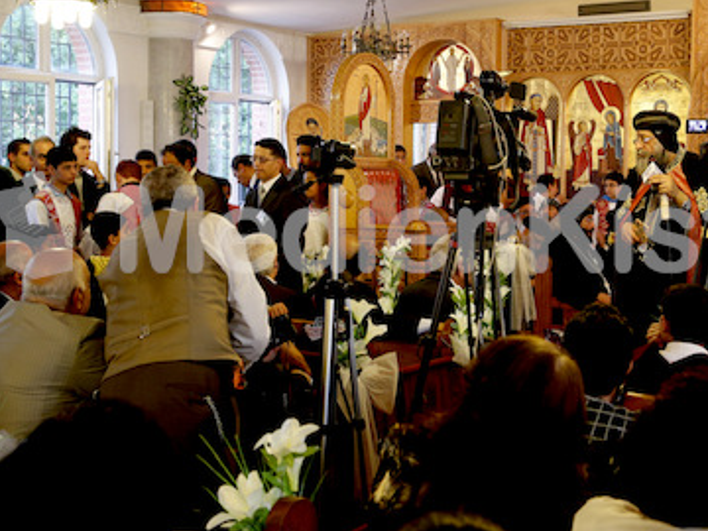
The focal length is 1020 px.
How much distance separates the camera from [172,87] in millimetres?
14013

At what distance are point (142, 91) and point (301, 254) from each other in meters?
8.15

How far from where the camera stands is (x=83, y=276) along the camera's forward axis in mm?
3678

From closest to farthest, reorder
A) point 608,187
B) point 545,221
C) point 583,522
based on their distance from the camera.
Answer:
point 583,522 < point 545,221 < point 608,187

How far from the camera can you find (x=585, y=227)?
9491 millimetres

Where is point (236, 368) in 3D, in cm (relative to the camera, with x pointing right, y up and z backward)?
(-43, -38, -377)

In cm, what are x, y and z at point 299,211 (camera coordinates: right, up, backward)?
(-34, 34, -643)

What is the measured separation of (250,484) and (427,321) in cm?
329

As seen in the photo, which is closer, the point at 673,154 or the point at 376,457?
the point at 376,457

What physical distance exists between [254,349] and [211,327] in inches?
11.6

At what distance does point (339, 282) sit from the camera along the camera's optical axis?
145 inches

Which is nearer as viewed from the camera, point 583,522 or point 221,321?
point 583,522

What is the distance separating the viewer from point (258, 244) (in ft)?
17.2

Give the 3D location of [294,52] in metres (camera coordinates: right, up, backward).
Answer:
(-0.98, 3.49, -16.63)

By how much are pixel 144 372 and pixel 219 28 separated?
40.5ft

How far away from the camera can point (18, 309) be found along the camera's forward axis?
346 centimetres

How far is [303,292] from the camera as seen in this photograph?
6044 millimetres

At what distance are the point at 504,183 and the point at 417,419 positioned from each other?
2207mm

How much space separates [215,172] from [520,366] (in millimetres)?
14106

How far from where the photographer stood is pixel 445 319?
5.27 meters

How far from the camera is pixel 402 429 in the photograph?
2.51 meters

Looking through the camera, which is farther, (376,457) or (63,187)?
(63,187)

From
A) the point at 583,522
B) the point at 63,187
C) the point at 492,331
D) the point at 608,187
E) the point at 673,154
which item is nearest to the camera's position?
the point at 583,522
